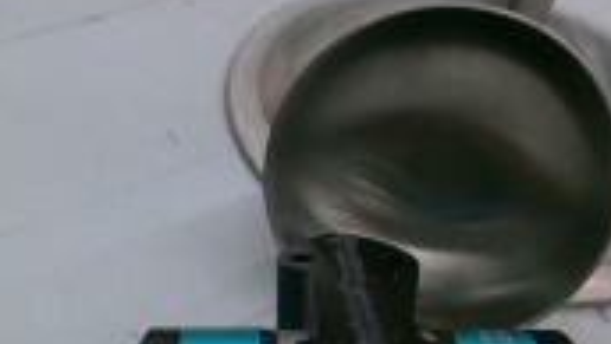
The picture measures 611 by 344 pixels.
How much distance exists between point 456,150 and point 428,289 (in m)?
0.029

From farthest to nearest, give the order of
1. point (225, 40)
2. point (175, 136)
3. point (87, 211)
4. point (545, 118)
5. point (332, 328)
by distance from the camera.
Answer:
1. point (225, 40)
2. point (175, 136)
3. point (87, 211)
4. point (545, 118)
5. point (332, 328)

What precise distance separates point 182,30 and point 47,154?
0.071 m

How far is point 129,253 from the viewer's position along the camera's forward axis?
0.571 feet

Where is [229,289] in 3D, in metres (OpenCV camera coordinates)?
(-0.017, 0.026, 0.170)

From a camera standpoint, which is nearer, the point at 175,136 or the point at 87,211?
the point at 87,211

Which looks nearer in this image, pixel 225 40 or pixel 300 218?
pixel 300 218

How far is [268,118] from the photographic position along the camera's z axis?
0.703 feet

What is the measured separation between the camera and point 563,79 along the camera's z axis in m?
0.157

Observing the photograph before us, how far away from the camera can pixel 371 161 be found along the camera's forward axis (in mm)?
166

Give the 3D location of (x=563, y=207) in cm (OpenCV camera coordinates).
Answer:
(5.1, 0.7, 15.7)

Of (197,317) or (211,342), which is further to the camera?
(197,317)

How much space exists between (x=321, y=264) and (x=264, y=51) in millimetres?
158

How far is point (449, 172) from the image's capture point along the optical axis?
0.534 ft

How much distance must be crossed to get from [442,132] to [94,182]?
0.281 ft

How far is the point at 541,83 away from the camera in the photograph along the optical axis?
0.521 ft

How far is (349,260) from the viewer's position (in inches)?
3.58

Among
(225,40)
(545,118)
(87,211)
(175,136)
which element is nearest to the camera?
(545,118)

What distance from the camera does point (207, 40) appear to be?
24.6 centimetres

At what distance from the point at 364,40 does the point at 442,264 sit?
0.160 feet

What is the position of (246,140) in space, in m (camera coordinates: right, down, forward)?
(-0.016, -0.008, 0.207)

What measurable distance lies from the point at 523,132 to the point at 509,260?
2.6 centimetres

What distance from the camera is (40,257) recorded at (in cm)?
17.0
